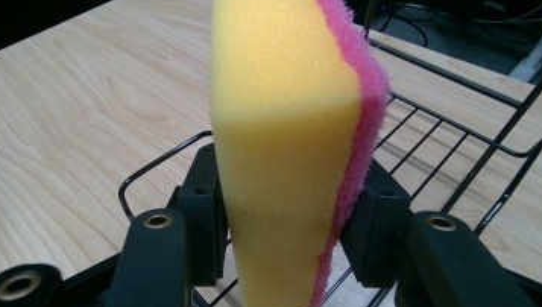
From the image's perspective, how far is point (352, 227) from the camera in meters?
0.083

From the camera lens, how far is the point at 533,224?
0.214 m

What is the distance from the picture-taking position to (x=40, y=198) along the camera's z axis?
0.234m

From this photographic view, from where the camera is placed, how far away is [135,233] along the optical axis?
2.52 inches

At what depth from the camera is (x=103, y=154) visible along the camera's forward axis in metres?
0.261

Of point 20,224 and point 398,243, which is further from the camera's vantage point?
point 20,224

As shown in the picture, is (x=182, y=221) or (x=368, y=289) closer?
(x=182, y=221)

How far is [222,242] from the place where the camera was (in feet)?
0.256

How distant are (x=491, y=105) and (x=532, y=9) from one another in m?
1.689

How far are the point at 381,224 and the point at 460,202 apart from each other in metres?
0.180

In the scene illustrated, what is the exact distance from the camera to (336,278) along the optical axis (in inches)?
7.55

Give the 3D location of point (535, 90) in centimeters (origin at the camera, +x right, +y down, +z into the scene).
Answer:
(14.0, -3.4, 18.3)

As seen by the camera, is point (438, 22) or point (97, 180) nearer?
point (97, 180)

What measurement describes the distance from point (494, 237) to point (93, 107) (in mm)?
329

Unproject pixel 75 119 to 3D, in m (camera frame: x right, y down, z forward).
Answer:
(-0.178, -0.031, 0.289)

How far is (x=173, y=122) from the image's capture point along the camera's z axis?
0.283 m

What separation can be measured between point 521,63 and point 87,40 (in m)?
1.572
